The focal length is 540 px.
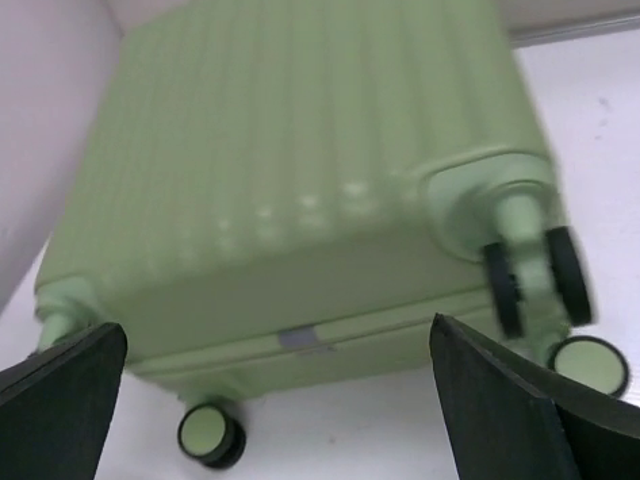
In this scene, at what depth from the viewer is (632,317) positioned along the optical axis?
0.461 metres

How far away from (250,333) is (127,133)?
223 mm

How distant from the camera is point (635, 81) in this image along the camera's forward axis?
2.056 ft

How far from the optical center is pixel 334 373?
49.5cm

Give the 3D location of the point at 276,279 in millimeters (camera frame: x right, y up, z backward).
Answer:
(-29, -26, -354)

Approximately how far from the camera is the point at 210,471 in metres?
0.517

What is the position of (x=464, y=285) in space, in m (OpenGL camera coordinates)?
(0.095, -0.031, -0.357)

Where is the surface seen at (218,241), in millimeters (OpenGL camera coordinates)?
(-67, -1, -347)

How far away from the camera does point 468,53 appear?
14.37 inches

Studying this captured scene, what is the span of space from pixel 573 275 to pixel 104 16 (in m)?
0.990

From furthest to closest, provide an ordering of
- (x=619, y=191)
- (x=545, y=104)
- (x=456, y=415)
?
(x=545, y=104) > (x=619, y=191) > (x=456, y=415)

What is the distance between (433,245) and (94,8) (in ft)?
2.981

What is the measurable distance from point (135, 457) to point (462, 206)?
1.505 ft

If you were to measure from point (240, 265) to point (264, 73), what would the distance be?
0.191 metres

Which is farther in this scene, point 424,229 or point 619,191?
point 619,191

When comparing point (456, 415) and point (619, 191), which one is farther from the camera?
point (619, 191)

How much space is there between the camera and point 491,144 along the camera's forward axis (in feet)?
0.977

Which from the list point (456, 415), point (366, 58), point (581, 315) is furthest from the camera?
point (366, 58)

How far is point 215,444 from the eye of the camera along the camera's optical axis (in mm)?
490

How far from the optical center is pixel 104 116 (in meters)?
0.514

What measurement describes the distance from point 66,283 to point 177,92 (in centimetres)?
21.0

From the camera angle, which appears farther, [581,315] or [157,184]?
[157,184]

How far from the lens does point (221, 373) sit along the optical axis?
1.525ft
